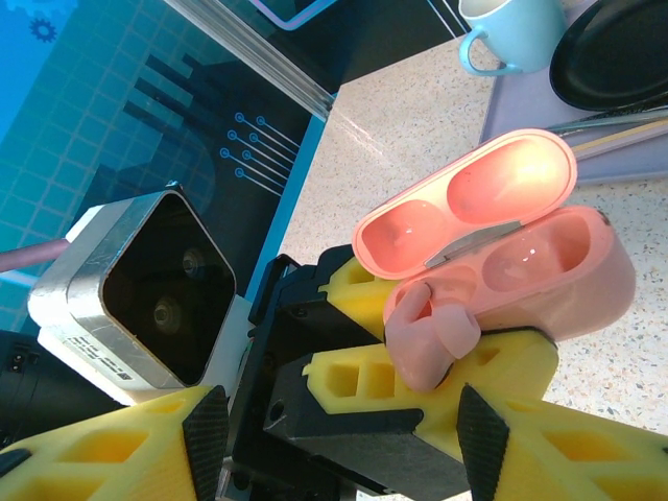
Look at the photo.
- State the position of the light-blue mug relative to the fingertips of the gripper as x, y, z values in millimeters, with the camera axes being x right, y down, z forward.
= (186, -257, 311)
